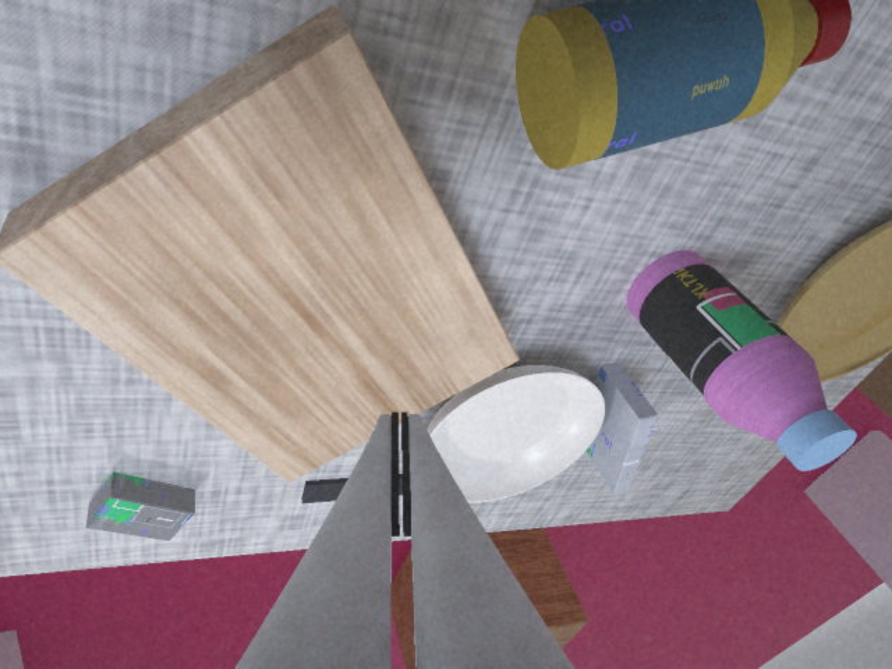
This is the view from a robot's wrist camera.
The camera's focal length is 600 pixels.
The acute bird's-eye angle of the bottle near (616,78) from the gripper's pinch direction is 8°.
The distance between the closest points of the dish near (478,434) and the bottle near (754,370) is 4.5cm.
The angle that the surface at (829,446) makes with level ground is 0°.
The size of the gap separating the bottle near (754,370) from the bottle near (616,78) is 10.3cm.
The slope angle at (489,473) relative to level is 45°.
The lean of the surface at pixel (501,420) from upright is 90°.
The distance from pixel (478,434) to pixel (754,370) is 18.1cm.
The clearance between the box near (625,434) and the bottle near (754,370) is 3.8cm.
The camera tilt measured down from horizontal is 44°.
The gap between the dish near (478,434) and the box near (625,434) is 0.9cm.
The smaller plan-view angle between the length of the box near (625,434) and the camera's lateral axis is 90°.
